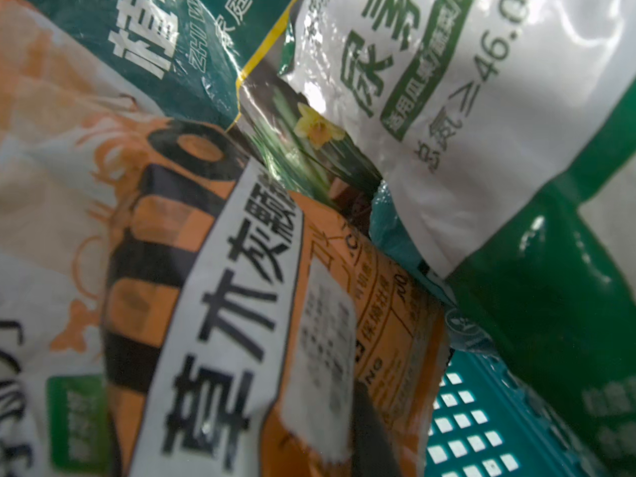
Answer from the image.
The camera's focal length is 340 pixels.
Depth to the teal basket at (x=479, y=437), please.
about 7.4 inches
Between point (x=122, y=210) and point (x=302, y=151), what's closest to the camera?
point (x=122, y=210)
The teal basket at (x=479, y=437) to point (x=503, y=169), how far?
about 6.2 inches
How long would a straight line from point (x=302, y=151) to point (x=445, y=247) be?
about 3.4 inches
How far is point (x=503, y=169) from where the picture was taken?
about 3.4 inches
